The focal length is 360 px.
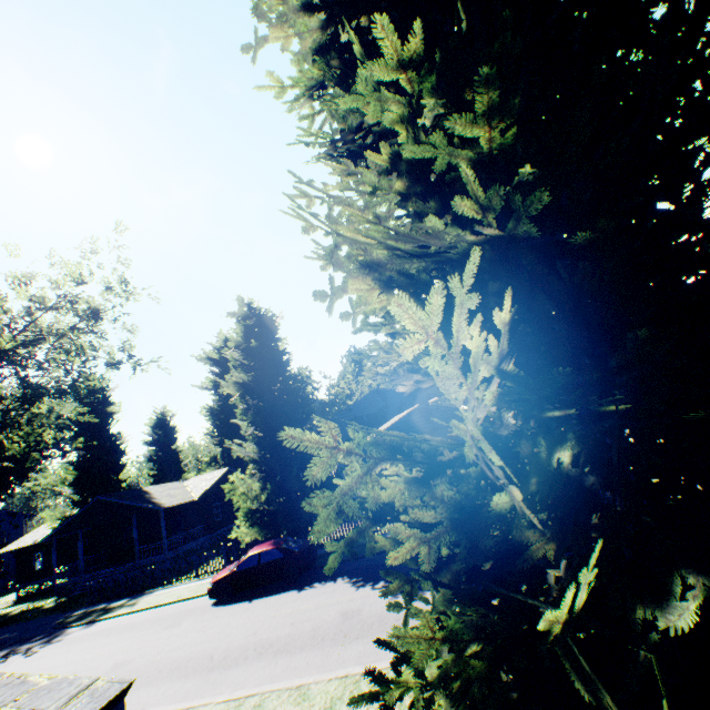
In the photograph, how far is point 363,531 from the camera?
14.3ft

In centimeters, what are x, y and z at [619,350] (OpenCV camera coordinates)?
(265, -5, 355)

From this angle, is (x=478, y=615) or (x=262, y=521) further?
(x=262, y=521)

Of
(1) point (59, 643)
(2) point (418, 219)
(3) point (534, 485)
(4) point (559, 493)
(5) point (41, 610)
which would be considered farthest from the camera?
(5) point (41, 610)

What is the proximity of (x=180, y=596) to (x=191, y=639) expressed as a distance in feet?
22.6

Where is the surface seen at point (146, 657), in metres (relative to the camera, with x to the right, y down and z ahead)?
(-6.87, 9.99, 11.73)

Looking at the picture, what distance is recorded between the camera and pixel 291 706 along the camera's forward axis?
7.13 m

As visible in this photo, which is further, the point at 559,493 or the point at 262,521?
the point at 262,521

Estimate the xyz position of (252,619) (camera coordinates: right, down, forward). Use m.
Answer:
(-3.61, 9.30, 12.48)

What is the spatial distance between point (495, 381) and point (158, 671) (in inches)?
540

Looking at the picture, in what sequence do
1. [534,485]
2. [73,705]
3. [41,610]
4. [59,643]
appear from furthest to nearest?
[41,610] → [59,643] → [534,485] → [73,705]

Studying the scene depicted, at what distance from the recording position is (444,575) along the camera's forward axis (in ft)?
13.9

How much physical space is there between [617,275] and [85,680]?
4.89 m

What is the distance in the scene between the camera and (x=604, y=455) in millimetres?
3387

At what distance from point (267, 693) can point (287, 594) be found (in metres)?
6.77

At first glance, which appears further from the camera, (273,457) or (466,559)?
(273,457)

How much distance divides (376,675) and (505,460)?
293 centimetres

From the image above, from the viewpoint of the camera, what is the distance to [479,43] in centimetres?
391

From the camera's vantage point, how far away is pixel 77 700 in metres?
2.15

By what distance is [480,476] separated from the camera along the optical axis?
10.3ft

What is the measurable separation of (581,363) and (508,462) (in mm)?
1542

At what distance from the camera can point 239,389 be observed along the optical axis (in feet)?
70.9

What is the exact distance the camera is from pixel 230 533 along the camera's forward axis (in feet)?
119
